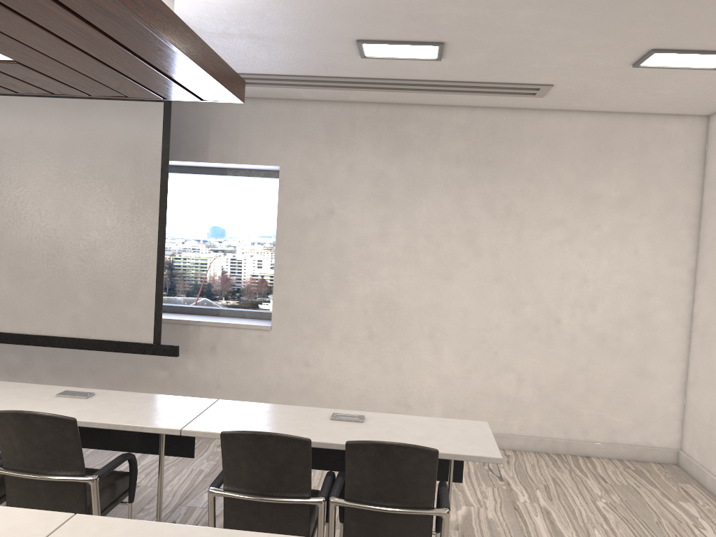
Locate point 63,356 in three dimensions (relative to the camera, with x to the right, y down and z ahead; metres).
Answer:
(-2.72, 0.81, 5.73)

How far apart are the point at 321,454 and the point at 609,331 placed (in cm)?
301

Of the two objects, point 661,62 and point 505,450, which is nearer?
point 661,62

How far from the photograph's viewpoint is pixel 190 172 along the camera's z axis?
593cm

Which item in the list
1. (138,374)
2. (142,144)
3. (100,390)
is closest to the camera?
(100,390)

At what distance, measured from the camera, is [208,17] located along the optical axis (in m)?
3.49

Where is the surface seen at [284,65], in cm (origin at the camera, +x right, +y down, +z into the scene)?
(-52, -143, 437)

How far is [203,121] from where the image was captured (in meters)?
5.52

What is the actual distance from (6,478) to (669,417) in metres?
4.91

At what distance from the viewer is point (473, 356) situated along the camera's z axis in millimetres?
5391

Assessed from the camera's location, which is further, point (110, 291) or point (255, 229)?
point (255, 229)

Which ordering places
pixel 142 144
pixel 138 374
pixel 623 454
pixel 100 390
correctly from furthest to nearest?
pixel 138 374 > pixel 623 454 > pixel 142 144 > pixel 100 390

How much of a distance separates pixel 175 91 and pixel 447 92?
229 cm

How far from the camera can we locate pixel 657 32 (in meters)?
3.30

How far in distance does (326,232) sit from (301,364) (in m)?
1.20

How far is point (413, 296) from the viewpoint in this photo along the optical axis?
5.41 metres

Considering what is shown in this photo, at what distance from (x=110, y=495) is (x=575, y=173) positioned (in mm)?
4234

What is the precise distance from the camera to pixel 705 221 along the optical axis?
16.7ft

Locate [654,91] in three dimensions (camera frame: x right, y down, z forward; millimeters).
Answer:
(2144, -1280, 4489)

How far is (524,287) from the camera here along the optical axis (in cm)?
533

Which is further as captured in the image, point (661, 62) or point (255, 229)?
point (255, 229)

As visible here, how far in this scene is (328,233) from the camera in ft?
17.9

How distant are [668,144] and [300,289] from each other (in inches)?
132
